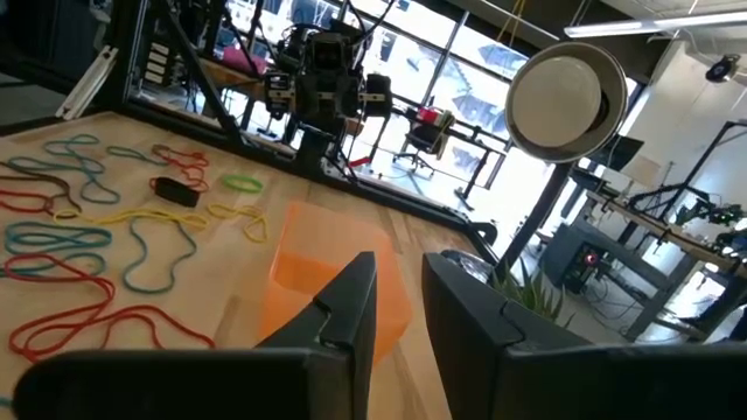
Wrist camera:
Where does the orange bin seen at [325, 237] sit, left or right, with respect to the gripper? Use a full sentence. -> Measured against the claw, the orange bin seen at [325, 237] lies left.
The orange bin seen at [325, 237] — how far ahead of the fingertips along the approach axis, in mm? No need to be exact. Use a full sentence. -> The forward distance from the fingertips along the tool axis to the orange bin seen at [325, 237] is 332 mm.
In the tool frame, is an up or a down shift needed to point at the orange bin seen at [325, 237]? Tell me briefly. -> You'd move down.
